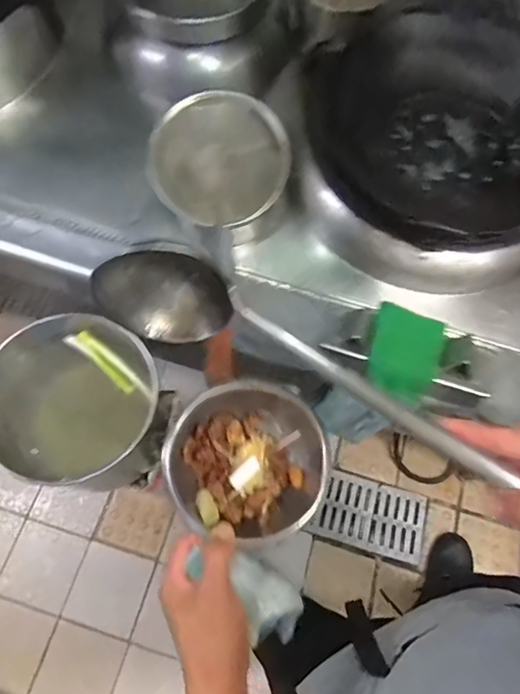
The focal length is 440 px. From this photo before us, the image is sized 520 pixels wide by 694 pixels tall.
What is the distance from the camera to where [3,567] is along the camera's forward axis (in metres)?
1.237

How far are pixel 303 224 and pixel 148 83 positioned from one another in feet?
1.447

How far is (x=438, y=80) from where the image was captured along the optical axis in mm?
816

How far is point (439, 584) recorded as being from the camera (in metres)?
1.282

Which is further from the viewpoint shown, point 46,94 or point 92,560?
point 92,560

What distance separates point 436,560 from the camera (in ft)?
4.220

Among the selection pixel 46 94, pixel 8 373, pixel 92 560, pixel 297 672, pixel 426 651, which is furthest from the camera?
pixel 92 560

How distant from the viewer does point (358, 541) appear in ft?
4.295

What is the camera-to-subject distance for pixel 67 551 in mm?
1252

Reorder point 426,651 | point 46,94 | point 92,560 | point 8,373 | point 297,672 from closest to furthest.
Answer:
1. point 426,651
2. point 297,672
3. point 8,373
4. point 46,94
5. point 92,560

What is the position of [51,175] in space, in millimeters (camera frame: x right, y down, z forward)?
(-442, -363, 932)

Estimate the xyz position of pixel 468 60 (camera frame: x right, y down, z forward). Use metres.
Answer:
(0.367, -0.505, 0.778)

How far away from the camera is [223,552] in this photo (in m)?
0.413

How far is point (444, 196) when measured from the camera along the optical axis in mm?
719

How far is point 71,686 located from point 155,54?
149.8cm

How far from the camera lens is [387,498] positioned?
52.44 inches

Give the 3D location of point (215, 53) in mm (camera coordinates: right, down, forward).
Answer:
(-97, -640, 963)

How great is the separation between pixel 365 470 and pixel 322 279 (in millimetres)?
744

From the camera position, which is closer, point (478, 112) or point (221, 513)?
point (221, 513)

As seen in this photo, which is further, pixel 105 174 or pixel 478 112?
pixel 105 174

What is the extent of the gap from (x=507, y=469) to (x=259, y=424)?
26.6 centimetres

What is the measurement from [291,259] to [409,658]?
62.8 cm

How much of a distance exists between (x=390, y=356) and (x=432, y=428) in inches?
12.57
